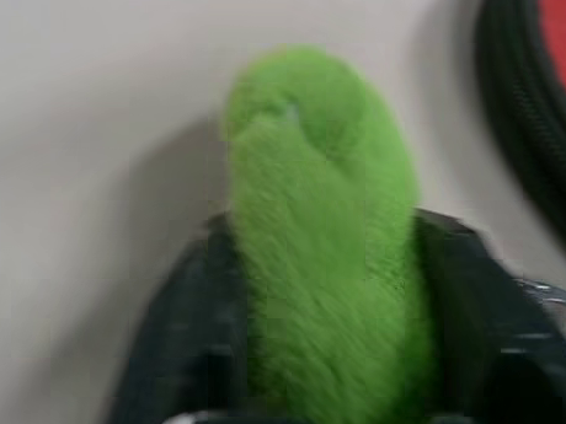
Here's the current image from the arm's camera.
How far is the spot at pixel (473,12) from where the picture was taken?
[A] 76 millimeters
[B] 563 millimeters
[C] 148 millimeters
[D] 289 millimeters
[C] 148 millimeters
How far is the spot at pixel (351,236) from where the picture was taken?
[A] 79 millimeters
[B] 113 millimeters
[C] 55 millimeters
[A] 79 millimeters
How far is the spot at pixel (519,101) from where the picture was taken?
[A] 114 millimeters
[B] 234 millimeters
[A] 114 millimeters
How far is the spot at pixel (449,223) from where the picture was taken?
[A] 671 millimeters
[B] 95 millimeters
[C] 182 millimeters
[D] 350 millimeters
[B] 95 millimeters
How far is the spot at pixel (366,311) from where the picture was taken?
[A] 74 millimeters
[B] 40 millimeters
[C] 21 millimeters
[A] 74 millimeters
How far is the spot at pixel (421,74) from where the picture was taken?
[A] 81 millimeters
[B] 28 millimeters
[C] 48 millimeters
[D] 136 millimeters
[D] 136 millimeters
